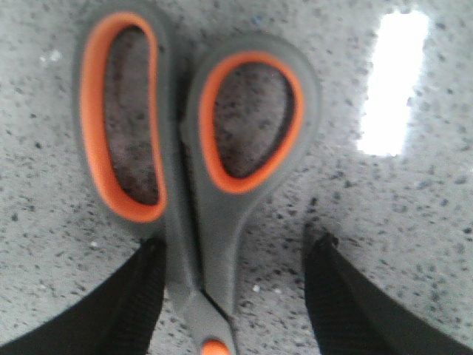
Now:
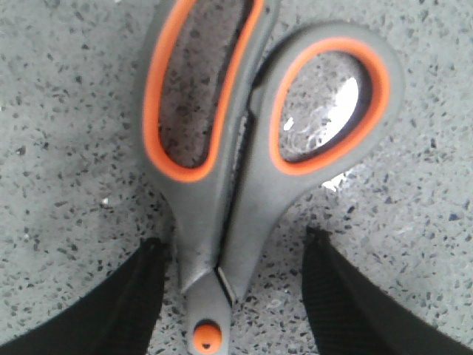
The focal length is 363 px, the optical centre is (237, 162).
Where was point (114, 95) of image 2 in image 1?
[70, 151]
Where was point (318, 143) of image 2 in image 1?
[262, 147]
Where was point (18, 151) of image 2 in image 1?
[12, 217]
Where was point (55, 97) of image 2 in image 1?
[24, 165]
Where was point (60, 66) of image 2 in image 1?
[20, 138]
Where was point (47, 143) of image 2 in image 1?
[33, 206]
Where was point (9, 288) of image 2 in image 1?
hidden
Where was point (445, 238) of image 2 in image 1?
[420, 209]
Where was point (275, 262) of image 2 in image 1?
[257, 266]
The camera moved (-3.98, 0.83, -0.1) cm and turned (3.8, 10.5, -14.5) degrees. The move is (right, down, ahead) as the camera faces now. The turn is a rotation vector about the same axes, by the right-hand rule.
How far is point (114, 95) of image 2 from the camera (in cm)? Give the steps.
Same point in image 1: (70, 151)
Lens distortion: small
Corrected for the turn = (70, 151) rotated by (-3.8, -10.5, 14.5) degrees = (-11, 120)
Disparity in x = -11 - 114 = -125 px
Pixels from centre = -11 - 237 = -248 px
Depth = (focal length * move right - pixels from centre * move ahead) / disparity = (363 * (-3.98) - (-248) * (-0.1)) / (-125) = (-1444.74 - 24.8) / (-125) = -1469.54 / (-125) = 11.8 cm
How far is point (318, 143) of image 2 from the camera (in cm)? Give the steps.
Same point in image 1: (262, 147)
Lens distortion: small
Corrected for the turn = (262, 147) rotated by (-3.8, -10.5, 14.5) degrees = (196, 169)
Disparity in x = 196 - 318 = -122 px
Pixels from centre = 196 - 237 = -41 px
Depth = (focal length * move right - pixels from centre * move ahead) / disparity = (363 * (-3.98) - (-41) * (-0.1)) / (-122) = (-1444.74 - 4.1) / (-122) = -1448.84 / (-122) = 11.9 cm
